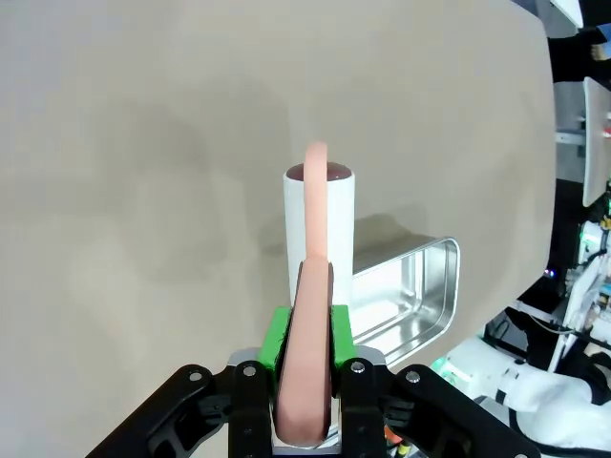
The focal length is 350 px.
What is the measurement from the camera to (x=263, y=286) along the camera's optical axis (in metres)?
0.313

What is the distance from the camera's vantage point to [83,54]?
0.193 meters

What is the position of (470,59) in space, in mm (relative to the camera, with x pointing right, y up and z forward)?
(231, 244, 403)

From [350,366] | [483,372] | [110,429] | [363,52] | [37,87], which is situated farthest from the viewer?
[483,372]

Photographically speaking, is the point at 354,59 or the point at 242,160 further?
the point at 354,59

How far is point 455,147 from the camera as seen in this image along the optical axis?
16.42 inches

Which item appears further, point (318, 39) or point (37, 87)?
point (318, 39)

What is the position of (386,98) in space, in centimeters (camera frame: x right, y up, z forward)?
(8.6, 14.3, 34.1)

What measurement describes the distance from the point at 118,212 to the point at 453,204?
397 millimetres

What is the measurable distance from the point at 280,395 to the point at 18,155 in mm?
242

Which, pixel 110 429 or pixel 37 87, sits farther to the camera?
pixel 110 429

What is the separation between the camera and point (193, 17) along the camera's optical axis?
22.8 centimetres

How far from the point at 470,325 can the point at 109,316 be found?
536mm

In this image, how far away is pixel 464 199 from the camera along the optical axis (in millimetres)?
448

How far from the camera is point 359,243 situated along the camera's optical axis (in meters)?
0.363

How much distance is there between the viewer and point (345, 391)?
94mm

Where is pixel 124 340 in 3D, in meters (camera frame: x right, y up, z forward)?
(-0.151, -0.089, 0.255)

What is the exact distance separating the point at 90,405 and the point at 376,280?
327 mm

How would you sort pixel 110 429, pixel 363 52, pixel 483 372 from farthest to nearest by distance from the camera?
pixel 483 372 > pixel 363 52 > pixel 110 429

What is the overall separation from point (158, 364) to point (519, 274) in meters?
0.661

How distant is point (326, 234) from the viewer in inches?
7.08

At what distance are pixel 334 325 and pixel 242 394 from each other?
5.2 cm

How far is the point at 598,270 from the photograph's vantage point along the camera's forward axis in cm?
160.1
